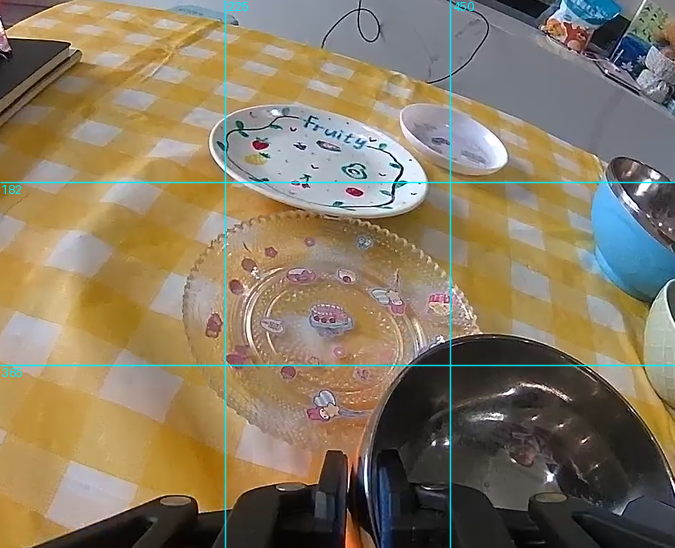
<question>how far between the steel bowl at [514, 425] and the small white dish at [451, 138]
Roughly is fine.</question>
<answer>Approximately 312 mm.</answer>
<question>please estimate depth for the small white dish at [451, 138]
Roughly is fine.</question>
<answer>It's about 441 mm away.</answer>
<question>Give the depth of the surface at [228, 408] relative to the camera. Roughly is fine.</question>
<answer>It's 210 mm away.</answer>
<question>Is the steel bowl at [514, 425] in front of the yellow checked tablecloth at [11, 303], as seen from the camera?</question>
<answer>Yes.</answer>
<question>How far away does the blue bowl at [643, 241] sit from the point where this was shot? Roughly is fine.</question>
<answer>Approximately 312 mm.</answer>
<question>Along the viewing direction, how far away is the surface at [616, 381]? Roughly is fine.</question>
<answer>Looks like 288 mm.</answer>
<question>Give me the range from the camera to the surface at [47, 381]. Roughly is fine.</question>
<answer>About 194 mm from the camera.</answer>
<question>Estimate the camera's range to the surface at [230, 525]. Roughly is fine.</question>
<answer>82 mm, roughly.</answer>
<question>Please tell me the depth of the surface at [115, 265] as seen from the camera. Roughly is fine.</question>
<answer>I'd say 246 mm.</answer>
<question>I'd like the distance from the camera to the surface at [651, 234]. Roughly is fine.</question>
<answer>That's 305 mm.</answer>
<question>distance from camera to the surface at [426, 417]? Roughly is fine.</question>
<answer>173 mm, roughly.</answer>
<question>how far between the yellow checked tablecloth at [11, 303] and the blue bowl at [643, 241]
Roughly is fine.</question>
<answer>approx 371 mm</answer>
